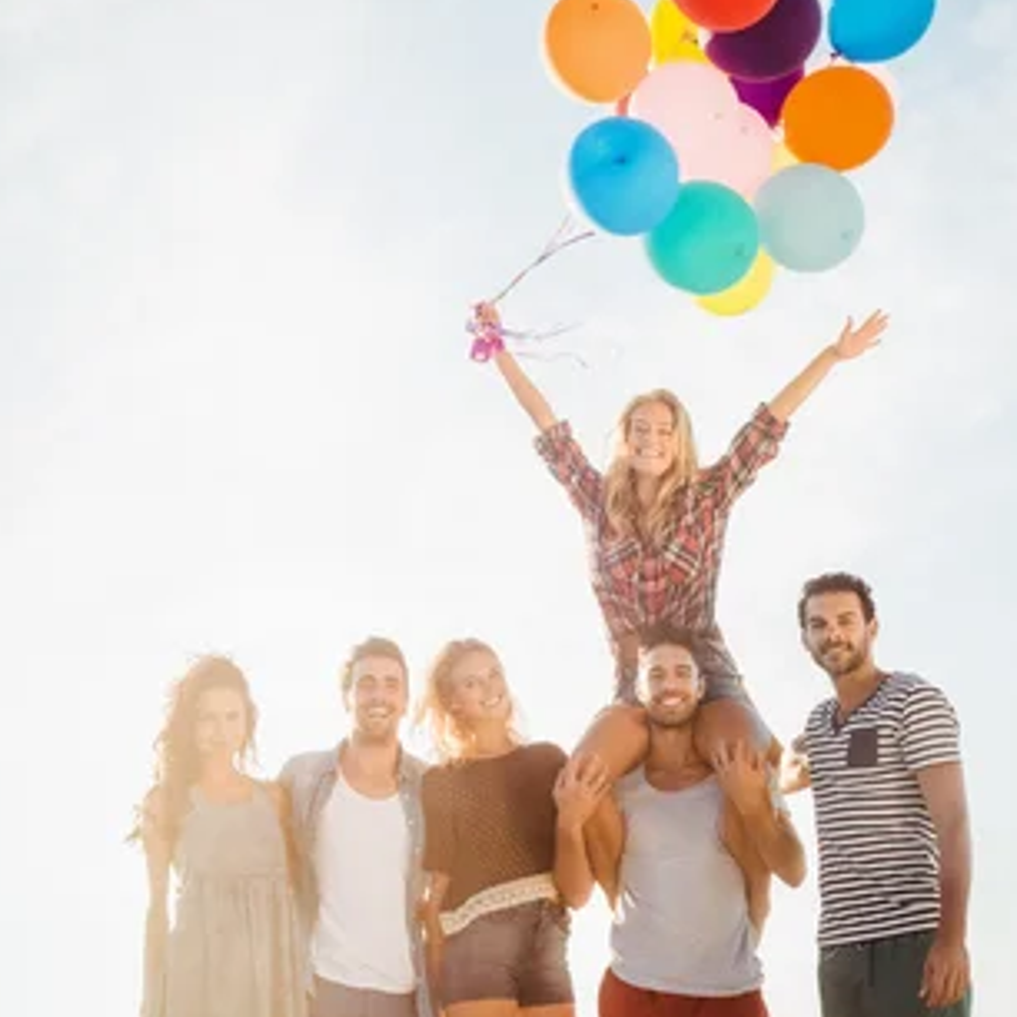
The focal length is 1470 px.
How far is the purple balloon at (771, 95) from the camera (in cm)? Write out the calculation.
Edge pixels: (729, 79), (801, 79)
True span ≈ 24.2 cm
Span in the image = 801 - 729 = 72 px
Depth = focal length × true span / span in the image = 1470 × 24.2 / 72 = 494.1 cm
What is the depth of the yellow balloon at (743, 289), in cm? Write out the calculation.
Edge pixels: (706, 313), (773, 264)
True span ≈ 28.0 cm
Span in the image = √((773 - 706)² + (313 - 264)²) = 83 px
Depth = focal length × true span / span in the image = 1470 × 28.0 / 83 = 495.9 cm
